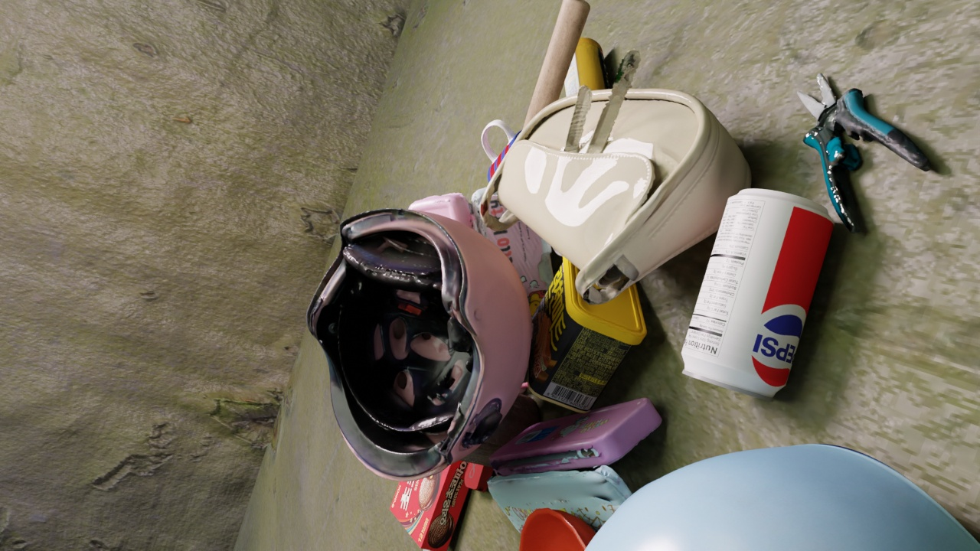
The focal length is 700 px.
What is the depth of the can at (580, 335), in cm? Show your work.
Opposite edges: (632, 284), (584, 412)
Real span ~ 12.9 cm
Span in pixels = sqrt((632 - 584)**2 + (412 - 284)**2) = 137 px
Distance = focal length * real span / span in pixels = 700 * 12.9 / 137 = 65.9 cm
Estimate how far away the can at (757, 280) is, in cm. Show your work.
Opposite edges: (784, 192), (724, 388)
Real span ~ 14.0 cm
Span in pixels = sqrt((784 - 724)**2 + (388 - 192)**2) = 205 px
Distance = focal length * real span / span in pixels = 700 * 14.0 / 205 = 47.8 cm
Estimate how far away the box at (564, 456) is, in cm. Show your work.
Opposite edges: (491, 464), (661, 423)
Real span ~ 16.0 cm
Span in pixels = sqrt((661 - 491)**2 + (464 - 423)**2) = 175 px
Distance = focal length * real span / span in pixels = 700 * 16.0 / 175 = 64.0 cm
